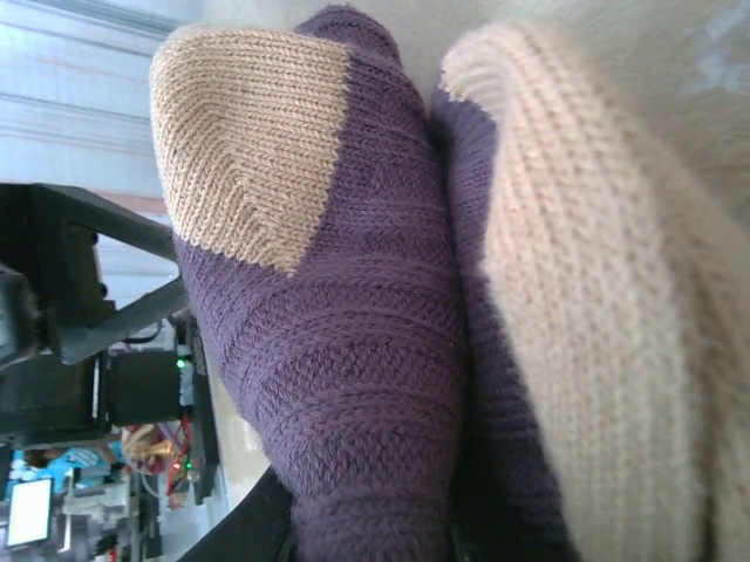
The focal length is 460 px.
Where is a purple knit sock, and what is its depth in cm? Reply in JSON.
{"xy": [298, 163], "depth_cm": 7.9}
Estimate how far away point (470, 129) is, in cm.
7.5
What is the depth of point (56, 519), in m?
2.851
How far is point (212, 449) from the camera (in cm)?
33.6
